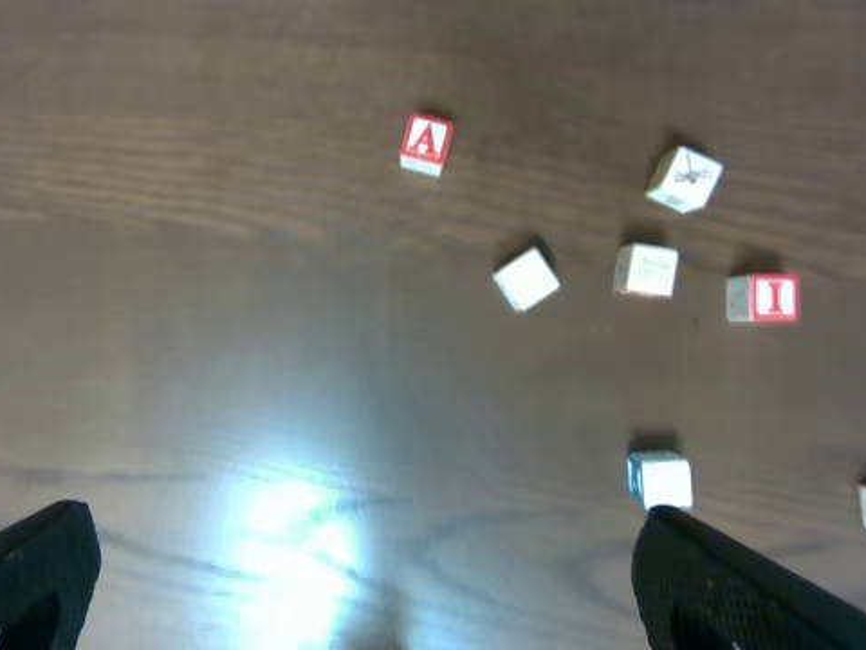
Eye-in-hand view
If this photo were rotated 180 degrees, which side would the cube at pixel (646,262) be on, right or left?
Left.

If the block at pixel (686,177) must end up exactly halfway across the photo, which way does it travel, left or right?
Left.

